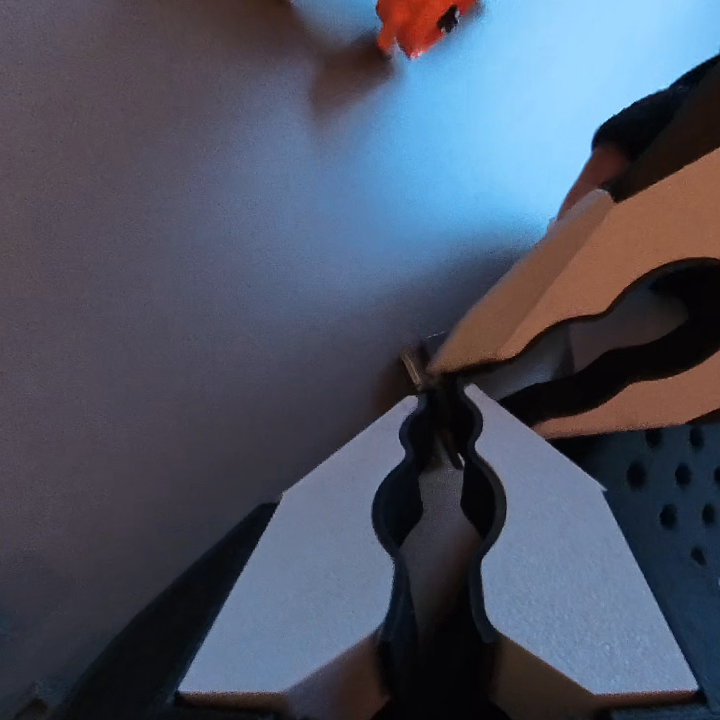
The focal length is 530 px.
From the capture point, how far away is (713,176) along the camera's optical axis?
11.2 cm

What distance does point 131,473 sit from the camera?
115 mm

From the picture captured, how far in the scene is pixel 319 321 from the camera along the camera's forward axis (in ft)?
0.481

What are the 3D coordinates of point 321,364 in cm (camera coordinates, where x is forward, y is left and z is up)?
(14.3, 0.8, -0.2)

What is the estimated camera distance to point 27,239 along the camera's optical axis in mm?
119

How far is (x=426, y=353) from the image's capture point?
15.8cm

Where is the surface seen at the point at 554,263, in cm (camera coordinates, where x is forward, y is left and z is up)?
(12.4, -4.6, 2.2)

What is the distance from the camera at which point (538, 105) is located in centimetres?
22.6

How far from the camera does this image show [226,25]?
0.156 metres

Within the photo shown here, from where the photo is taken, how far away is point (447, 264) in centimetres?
17.6

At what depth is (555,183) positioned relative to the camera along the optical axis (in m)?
0.220

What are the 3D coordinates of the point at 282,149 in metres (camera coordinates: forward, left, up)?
(0.155, 0.018, 0.053)
